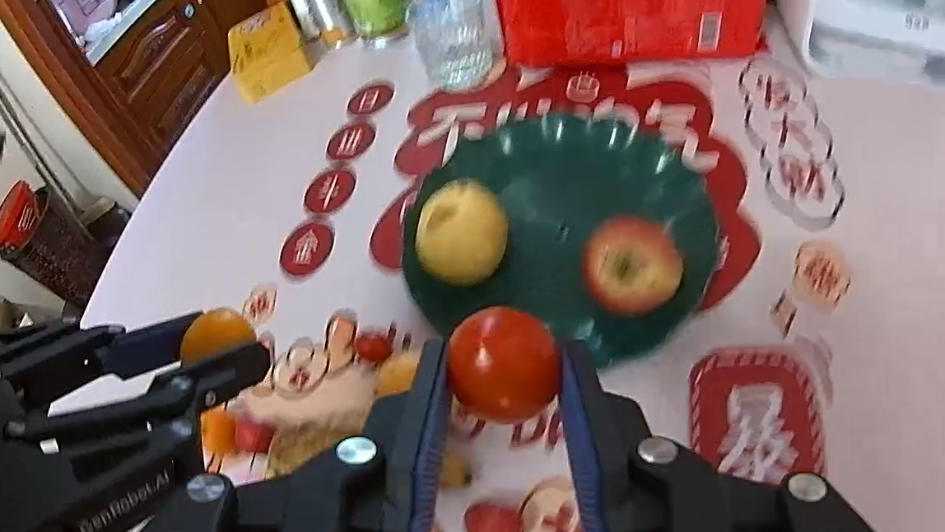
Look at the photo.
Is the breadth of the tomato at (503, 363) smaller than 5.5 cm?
Yep
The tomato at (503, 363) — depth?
The camera is 0.11 m from the tomato at (503, 363).
